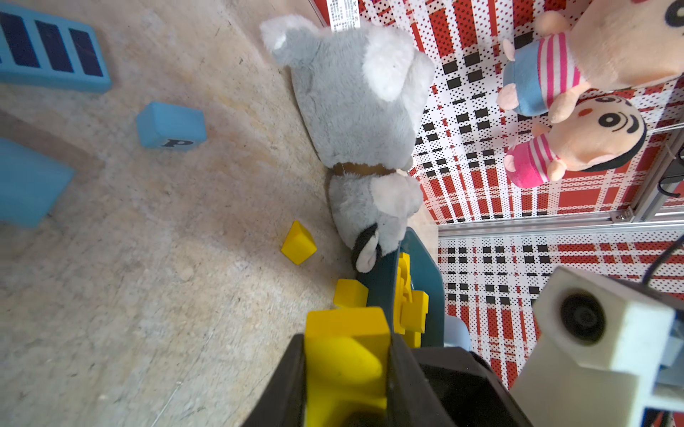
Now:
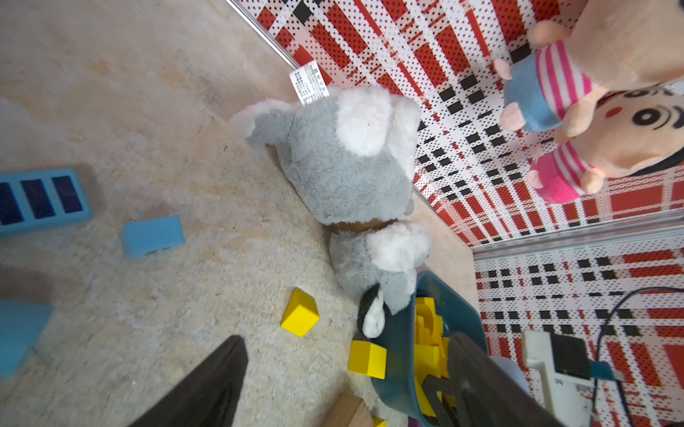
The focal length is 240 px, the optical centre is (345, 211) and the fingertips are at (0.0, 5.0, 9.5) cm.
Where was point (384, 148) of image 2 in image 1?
[400, 97]
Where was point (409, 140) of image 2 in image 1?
[421, 95]
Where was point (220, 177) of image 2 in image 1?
[234, 90]
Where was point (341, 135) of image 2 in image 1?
[367, 71]
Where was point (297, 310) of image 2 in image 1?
[298, 238]
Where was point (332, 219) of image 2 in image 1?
[339, 158]
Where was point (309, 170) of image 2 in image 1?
[328, 102]
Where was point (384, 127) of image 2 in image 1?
[404, 75]
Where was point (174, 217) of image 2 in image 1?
[198, 111]
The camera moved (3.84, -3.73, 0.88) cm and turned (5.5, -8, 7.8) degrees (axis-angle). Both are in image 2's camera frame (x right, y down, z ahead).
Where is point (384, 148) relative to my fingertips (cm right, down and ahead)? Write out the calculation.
Same point in image 1: (400, 97)
Lens distortion: small, but non-square pixels can throw off triangulation
Depth by eye: about 24.5 cm
Right of the camera: about 4.0 cm
Down from the camera: about -6.0 cm
Offset = (right, down, depth) - fingertips = (4.0, -6.0, 24.5) - (0.0, 5.0, 9.5) = (4.0, -11.0, 15.0) cm
Is that point where the fingertips would close? no
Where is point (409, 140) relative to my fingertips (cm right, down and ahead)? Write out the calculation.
Same point in image 1: (421, 95)
Lens distortion: small, but non-square pixels can throw off triangulation
Depth by eye: about 25.7 cm
Right of the camera: about 6.8 cm
Down from the camera: about -7.1 cm
Offset = (right, down, depth) - fingertips = (6.8, -7.1, 25.7) - (0.0, 5.0, 9.5) = (6.8, -12.1, 16.2) cm
Is that point where the fingertips would close? no
